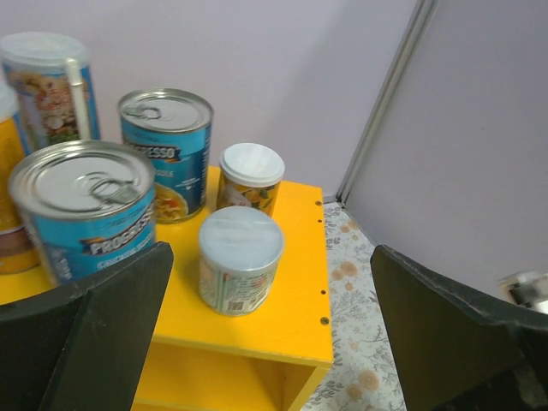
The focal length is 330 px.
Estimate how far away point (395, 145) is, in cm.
85.5
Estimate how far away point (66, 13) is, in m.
0.455
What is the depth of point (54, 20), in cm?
45.5
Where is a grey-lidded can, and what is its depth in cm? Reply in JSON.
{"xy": [166, 122], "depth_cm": 29.6}
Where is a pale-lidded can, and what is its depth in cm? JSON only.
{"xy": [37, 57], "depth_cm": 26.3}
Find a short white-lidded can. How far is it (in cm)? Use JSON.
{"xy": [241, 240], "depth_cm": 26.2}
